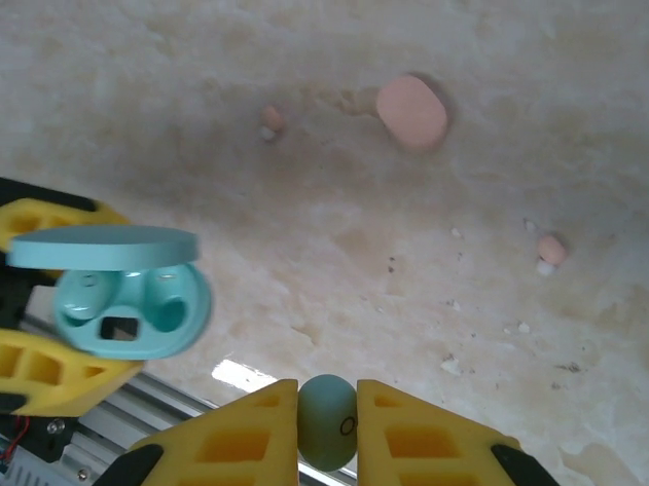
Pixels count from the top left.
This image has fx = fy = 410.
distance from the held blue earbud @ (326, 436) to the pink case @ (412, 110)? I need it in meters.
0.26m
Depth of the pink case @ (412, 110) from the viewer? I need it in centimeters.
30cm
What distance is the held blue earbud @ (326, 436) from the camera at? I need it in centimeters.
8cm
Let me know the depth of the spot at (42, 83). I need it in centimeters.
43cm
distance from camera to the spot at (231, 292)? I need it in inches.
13in
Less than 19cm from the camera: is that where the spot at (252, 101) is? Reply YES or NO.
NO
